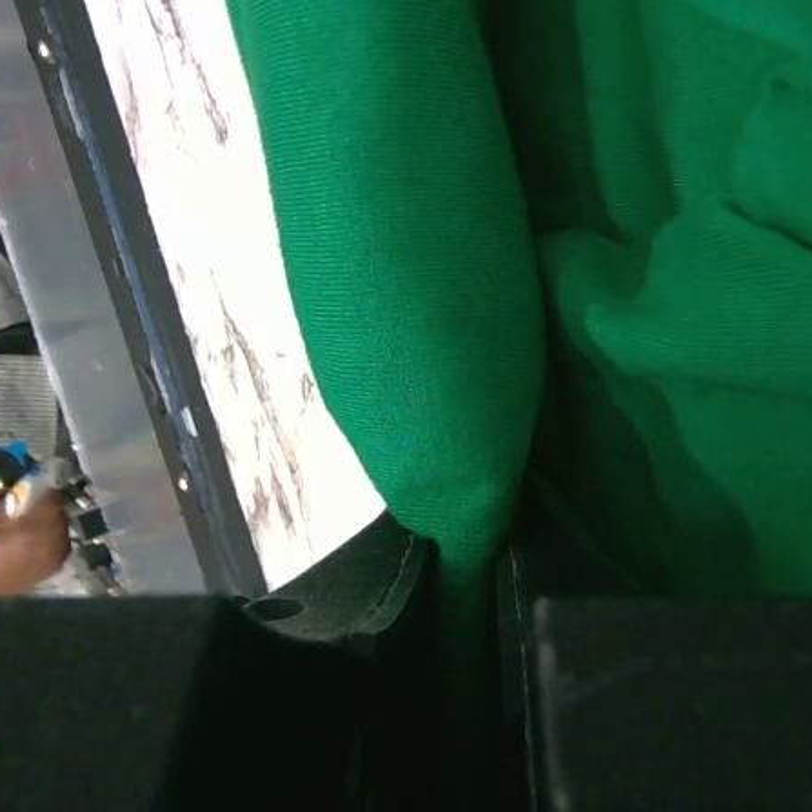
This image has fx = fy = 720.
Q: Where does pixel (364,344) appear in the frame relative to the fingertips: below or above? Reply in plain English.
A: Pixel (364,344) appears above the fingertips in the frame.
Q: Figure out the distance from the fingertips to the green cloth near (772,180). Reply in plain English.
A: 3.4 inches.
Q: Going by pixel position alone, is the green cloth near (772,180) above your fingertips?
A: Yes.
